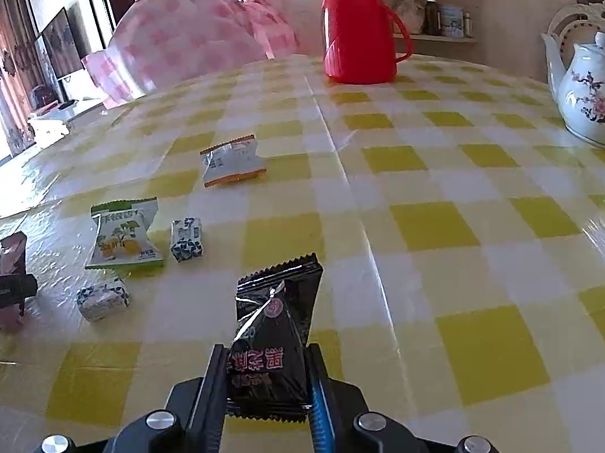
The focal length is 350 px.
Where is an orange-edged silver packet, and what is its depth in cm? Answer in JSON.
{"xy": [231, 166], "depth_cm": 31.2}
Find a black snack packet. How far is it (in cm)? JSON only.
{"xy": [271, 340], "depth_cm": 11.1}
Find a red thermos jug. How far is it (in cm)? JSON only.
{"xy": [355, 33], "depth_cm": 47.5}
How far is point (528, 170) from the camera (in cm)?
27.0
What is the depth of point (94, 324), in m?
0.212
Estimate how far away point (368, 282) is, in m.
0.202
